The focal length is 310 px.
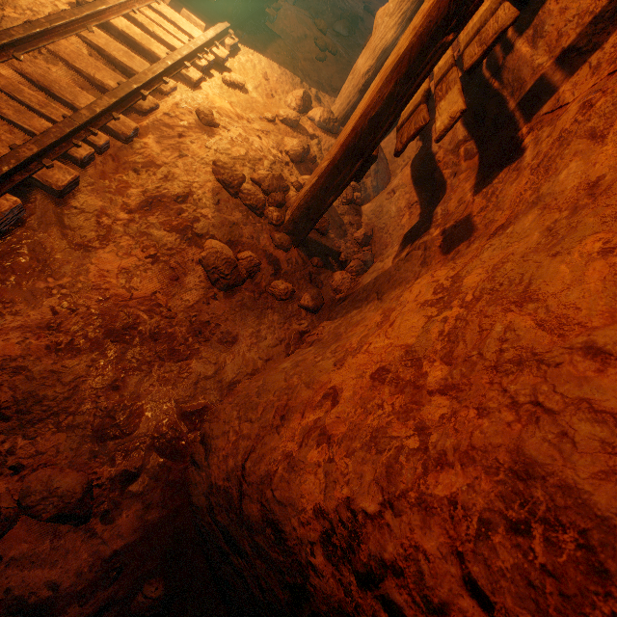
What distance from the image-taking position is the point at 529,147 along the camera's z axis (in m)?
1.68

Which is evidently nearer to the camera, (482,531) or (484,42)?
(482,531)

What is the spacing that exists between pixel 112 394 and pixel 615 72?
2.81m

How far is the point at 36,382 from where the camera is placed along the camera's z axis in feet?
5.25

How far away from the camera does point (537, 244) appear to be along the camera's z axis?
1.13m

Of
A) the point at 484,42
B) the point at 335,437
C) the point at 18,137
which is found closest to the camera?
the point at 335,437

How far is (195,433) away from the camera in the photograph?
1.73 metres

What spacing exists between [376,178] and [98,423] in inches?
159

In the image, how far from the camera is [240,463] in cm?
136

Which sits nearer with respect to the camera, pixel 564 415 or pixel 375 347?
pixel 564 415

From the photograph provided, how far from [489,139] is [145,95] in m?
2.83

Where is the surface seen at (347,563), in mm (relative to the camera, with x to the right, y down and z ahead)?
(111, 726, 879)

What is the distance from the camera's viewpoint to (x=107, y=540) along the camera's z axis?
4.64 ft

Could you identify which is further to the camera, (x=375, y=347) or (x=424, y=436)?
(x=375, y=347)

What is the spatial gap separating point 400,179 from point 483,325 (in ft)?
9.21

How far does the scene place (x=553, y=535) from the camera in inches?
21.1

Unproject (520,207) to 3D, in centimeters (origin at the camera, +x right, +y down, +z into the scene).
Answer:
(99, -47, 144)

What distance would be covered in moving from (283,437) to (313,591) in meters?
0.50

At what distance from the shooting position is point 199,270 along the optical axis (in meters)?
2.39

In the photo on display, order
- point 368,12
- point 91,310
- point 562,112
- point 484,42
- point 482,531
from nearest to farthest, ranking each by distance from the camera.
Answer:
point 482,531 < point 484,42 < point 562,112 < point 91,310 < point 368,12

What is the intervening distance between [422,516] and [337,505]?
0.97ft

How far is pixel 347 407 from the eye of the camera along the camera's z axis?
125 cm

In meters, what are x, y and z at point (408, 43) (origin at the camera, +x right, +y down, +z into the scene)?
(0.54, -1.42, 1.66)
